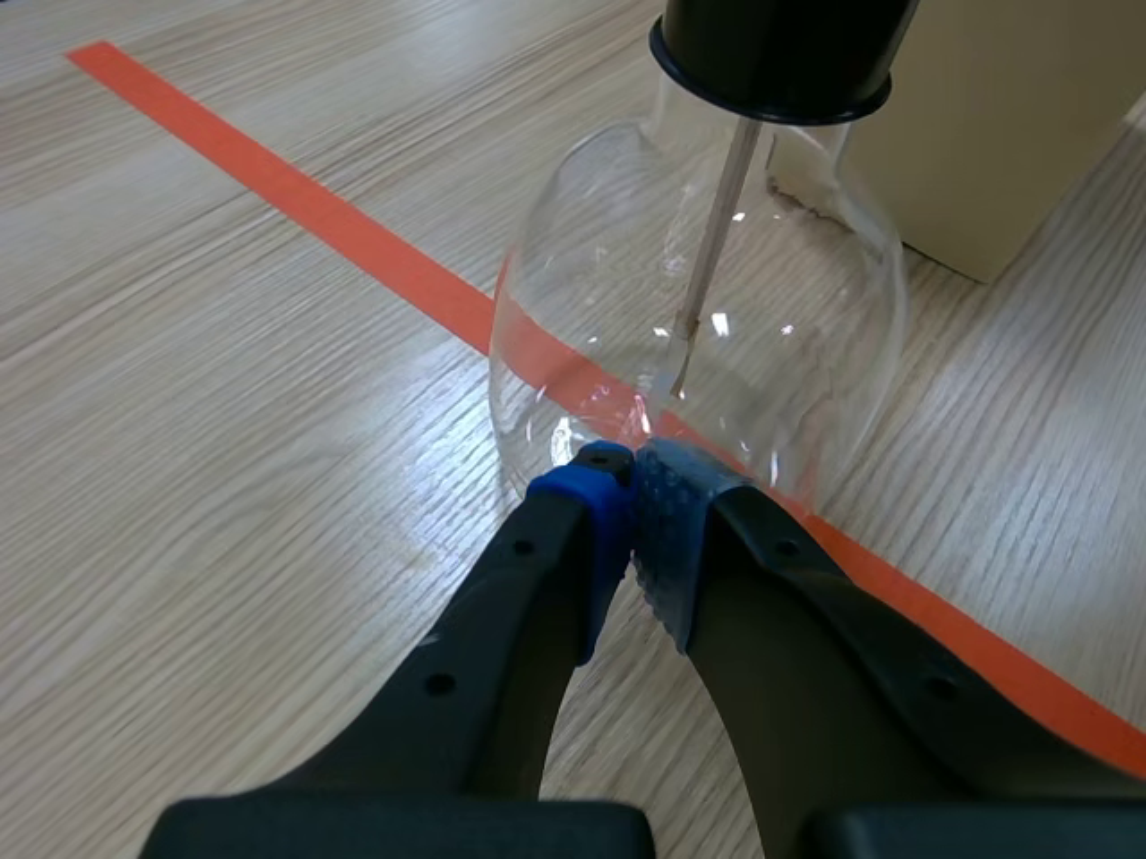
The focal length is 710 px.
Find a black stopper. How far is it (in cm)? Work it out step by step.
Pixel: (774, 61)
Edge pixels: (659, 62), (890, 62)
Size in pixels = 890 − 659 = 231 px
Physical size ≈ 3.5 cm
Distance from the camera = focal length × physical size / size in pixels = 710 × 3.5 / 231 = 10.8 cm
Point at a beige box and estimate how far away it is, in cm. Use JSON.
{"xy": [1012, 90], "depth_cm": 21.8}
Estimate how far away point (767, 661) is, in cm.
8.9
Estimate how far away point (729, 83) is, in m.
0.104
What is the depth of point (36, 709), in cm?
15.6
